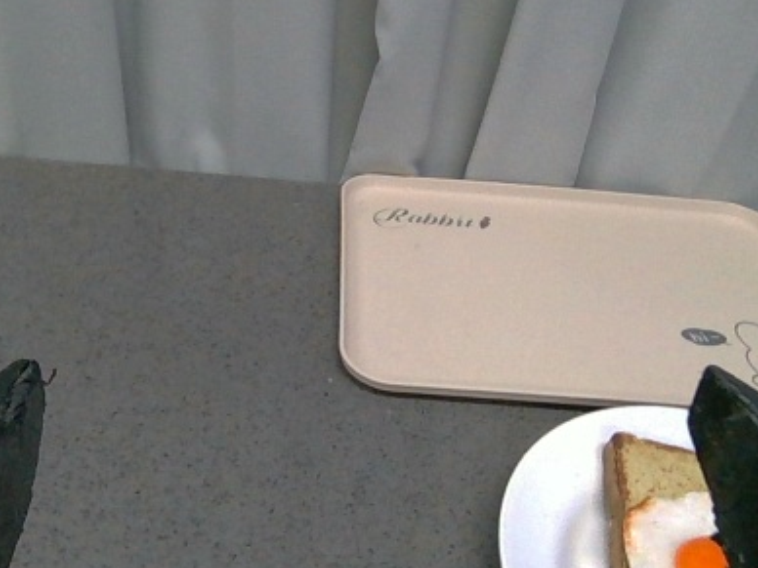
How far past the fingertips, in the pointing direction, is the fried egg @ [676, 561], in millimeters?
159
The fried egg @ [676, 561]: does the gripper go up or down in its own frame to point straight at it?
down
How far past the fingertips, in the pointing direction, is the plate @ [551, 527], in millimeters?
186
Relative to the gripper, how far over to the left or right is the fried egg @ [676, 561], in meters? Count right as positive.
0.171
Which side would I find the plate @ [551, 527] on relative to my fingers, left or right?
right
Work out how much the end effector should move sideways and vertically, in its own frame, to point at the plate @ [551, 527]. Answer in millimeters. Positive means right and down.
(123, 245)
